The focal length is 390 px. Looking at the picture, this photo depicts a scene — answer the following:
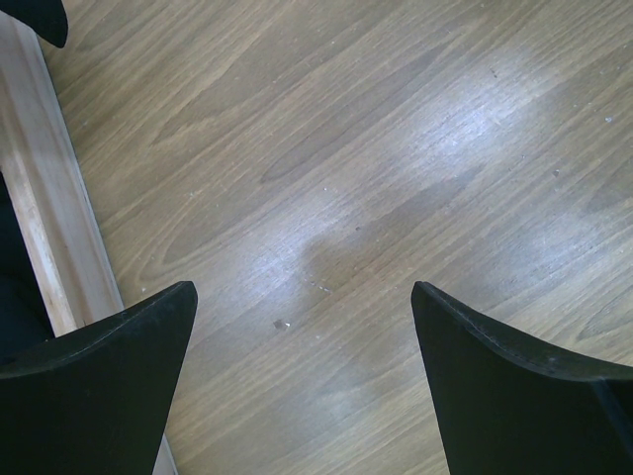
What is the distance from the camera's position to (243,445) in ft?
0.945

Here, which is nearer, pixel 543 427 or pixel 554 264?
pixel 543 427

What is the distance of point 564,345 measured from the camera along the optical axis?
0.255 metres

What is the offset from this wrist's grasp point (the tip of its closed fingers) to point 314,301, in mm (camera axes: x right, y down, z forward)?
(3, 23, 127)

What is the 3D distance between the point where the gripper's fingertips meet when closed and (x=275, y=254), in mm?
132

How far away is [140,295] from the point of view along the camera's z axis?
0.965ft

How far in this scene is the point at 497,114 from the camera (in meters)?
0.255

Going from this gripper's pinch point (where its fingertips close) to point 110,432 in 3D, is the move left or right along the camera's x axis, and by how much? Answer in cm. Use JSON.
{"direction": "left", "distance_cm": 4.3}

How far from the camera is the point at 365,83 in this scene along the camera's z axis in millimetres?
266

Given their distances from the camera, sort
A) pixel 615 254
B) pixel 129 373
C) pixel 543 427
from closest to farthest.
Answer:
pixel 543 427
pixel 129 373
pixel 615 254

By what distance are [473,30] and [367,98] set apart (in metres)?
0.082

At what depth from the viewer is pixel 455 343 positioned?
0.348ft

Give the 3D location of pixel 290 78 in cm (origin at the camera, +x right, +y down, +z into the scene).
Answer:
(-2.0, -11.5, 27.2)

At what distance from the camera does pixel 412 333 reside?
0.268 m

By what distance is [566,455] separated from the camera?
2.45 inches

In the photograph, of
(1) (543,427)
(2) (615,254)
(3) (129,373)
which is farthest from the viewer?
(2) (615,254)

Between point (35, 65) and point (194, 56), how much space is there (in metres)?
0.119

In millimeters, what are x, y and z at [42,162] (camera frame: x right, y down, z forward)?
(-189, -54, 261)

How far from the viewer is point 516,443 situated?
74mm

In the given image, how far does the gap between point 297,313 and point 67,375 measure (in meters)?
0.207

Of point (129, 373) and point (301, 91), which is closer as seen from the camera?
point (129, 373)

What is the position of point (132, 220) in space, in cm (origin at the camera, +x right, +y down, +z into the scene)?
(-14.2, -1.7, 29.3)

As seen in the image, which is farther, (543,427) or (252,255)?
(252,255)

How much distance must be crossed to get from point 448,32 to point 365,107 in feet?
0.240

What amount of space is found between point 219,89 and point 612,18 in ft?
0.863

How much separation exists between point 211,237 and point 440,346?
20.6 centimetres

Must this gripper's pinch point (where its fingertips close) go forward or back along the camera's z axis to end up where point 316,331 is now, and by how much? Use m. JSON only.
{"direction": "forward", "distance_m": 0.128}
